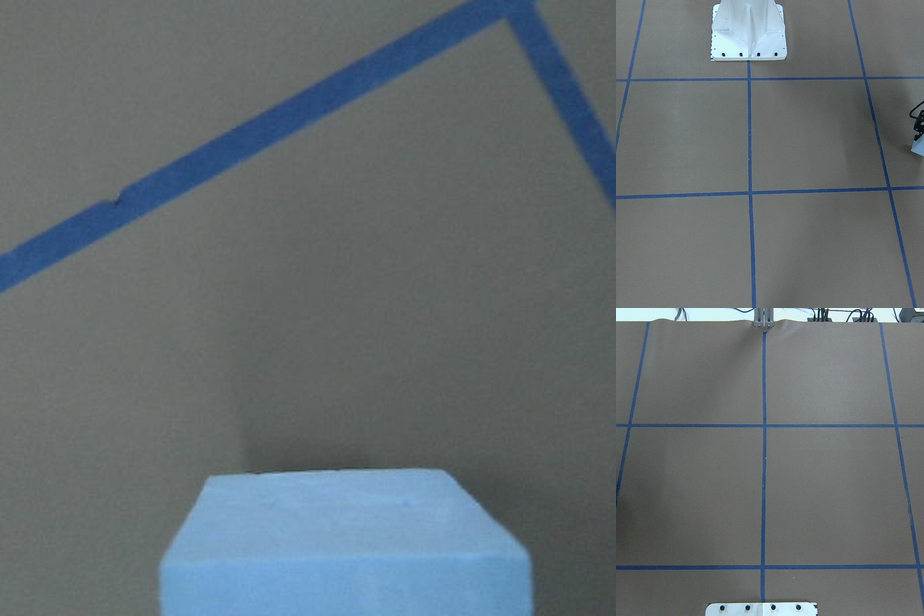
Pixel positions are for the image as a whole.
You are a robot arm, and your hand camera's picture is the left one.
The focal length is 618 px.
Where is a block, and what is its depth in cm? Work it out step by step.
Position in the image: (343, 544)
Edge pixels: (172, 541), (519, 541)
Apparent size = 519 − 172 = 347 px
Real size ≈ 6.2 cm
Depth = focal length × real size / apparent size = 618 × 6.2 / 347 = 11.0 cm
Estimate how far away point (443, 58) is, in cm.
18.6
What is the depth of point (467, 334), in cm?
18.2
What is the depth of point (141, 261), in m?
0.184
